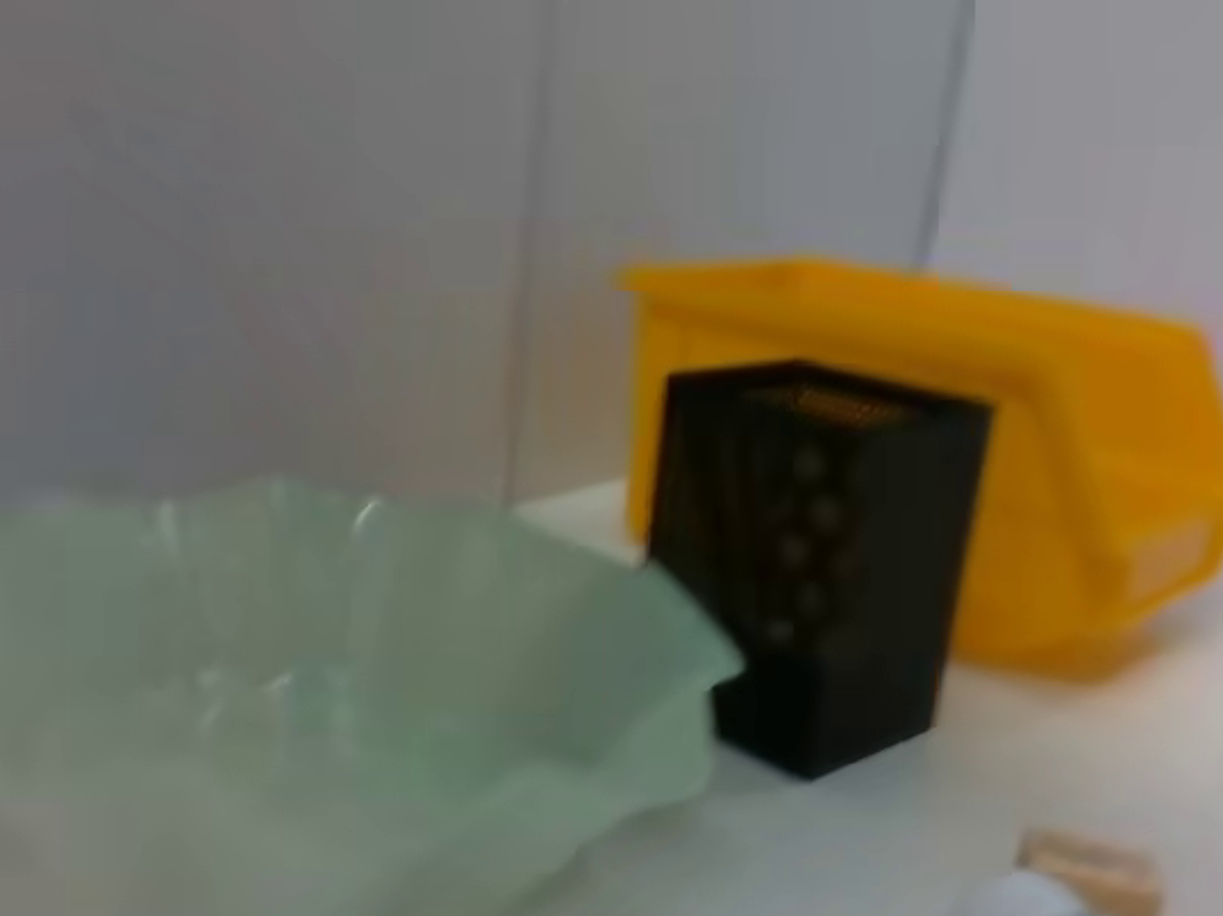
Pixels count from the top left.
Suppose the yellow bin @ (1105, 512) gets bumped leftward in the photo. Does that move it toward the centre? yes
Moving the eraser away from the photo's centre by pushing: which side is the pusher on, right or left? left
